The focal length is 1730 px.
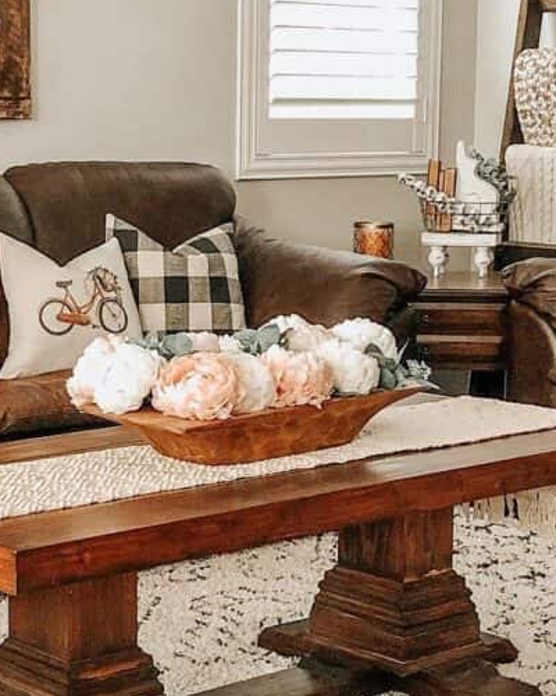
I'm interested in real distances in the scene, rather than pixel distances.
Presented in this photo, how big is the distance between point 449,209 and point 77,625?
295cm

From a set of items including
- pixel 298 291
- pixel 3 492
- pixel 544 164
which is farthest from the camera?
pixel 544 164

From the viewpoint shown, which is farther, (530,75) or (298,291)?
(530,75)

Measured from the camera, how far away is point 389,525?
10.8ft

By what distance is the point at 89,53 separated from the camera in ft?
16.4

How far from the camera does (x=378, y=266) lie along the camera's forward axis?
462cm

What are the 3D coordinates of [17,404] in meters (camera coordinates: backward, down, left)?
(-3.94, 0.13, 0.59)

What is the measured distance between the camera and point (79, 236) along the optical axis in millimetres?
4654

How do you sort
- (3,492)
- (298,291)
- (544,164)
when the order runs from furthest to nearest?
1. (544,164)
2. (298,291)
3. (3,492)

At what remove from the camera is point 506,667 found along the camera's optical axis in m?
3.52

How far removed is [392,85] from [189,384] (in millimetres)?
3071

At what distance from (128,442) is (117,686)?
0.53m

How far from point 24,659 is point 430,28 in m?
3.52

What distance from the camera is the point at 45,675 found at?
9.19 feet

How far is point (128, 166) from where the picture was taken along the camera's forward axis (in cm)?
488

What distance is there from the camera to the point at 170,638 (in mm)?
3610

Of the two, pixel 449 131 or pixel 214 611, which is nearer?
pixel 214 611

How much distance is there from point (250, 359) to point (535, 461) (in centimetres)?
57

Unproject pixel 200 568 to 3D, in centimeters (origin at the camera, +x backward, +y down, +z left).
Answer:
(-413, 52, 18)

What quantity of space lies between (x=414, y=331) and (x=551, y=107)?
1.28m

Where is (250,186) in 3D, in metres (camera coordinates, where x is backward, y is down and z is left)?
(-5.46, -0.51, 0.09)

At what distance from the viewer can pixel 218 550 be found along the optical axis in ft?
8.83
